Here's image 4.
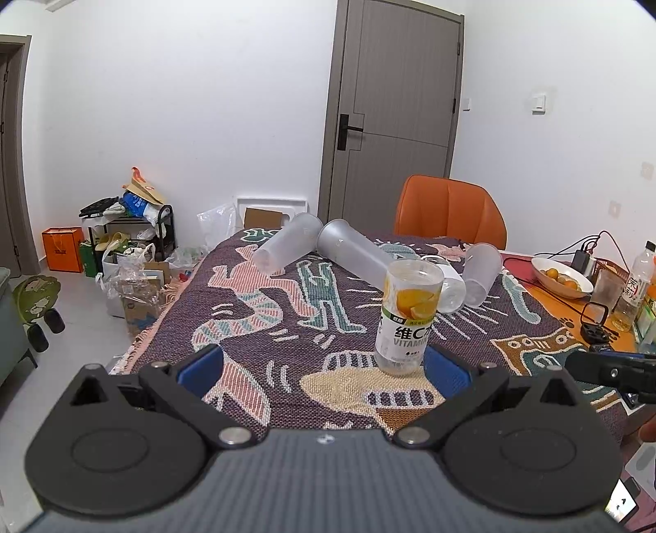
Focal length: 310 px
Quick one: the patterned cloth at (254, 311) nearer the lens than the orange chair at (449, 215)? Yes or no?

yes

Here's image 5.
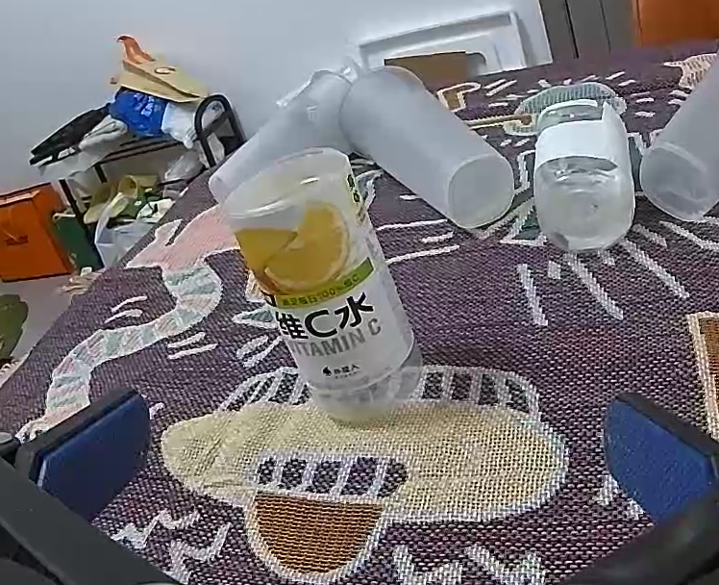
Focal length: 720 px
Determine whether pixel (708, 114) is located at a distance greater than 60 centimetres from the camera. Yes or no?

no

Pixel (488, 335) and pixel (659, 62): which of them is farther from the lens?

pixel (659, 62)

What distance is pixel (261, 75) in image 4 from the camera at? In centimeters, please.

~150.7 centimetres

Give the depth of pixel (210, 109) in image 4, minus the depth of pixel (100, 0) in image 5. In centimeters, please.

-44.6 centimetres

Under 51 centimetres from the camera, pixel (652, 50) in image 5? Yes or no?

no

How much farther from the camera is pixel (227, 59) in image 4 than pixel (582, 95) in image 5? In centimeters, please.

83.3 centimetres

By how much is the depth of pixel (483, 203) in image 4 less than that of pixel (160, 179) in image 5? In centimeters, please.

113.8 centimetres

